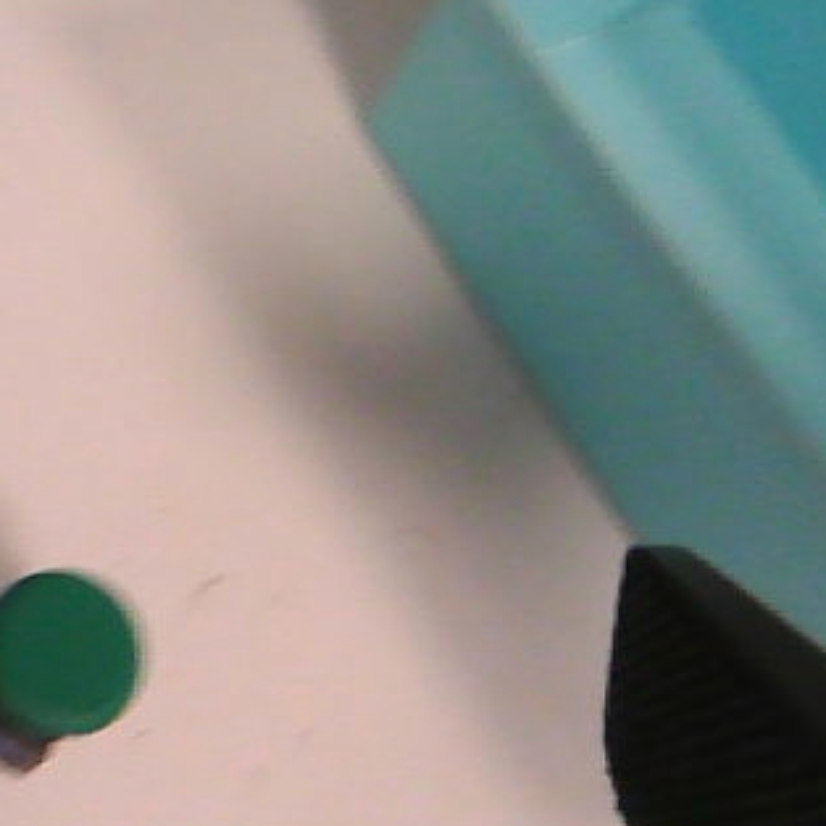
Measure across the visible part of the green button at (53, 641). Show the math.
Physical size ~ 3.6 cm
Edges: (40, 573), (72, 733)
Size in pixels = sqrt((72 - 40)**2 + (733 - 573)**2) = 163 px
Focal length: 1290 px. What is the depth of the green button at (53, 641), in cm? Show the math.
Depth = focal length * physical size / size in pixels = 1290 * 3.6 / 163 = 28.5 cm
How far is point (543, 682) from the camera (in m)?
0.432
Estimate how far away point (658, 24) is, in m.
0.584
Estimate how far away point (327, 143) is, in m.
0.484
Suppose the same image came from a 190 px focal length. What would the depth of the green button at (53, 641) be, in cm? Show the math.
Depth = focal length * physical size / size in pixels = 190 * 3.6 / 163 = 4.2 cm
